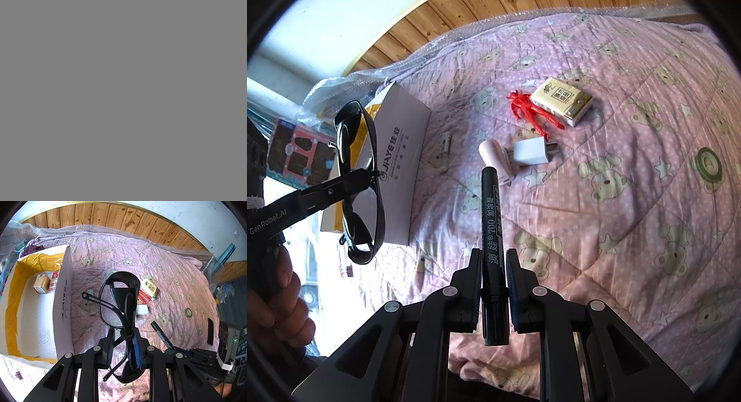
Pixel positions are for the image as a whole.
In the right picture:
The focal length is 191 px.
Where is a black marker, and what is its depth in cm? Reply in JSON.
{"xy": [491, 223], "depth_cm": 12.5}
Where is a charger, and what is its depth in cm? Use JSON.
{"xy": [533, 151], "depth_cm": 22.6}
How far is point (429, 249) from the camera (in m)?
0.283
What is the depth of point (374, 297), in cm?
32.8
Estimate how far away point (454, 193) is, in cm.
28.7
